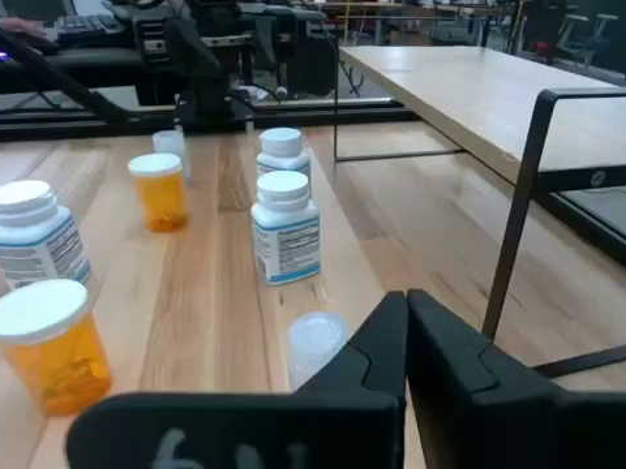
1. Which way must you shift to be aligned with the small white bottle at [283, 156]: left or right?
A. left
B. right
A
2. Tell me which way, left or right, the TCP should go for the white cap at [42, 308].
A. right
B. left
B
3. From the camera, how far is the small white bottle at [283, 156]?
A. 6.4 inches
B. 25.9 inches
C. 16.3 inches
D. 10.2 inches
C
4. How far must I push the gripper forward so the fingertips line up with the white cap at [42, 308]?
A. 3.7 inches
B. 2.1 inches
C. 6.2 inches
D. 10.6 inches
A
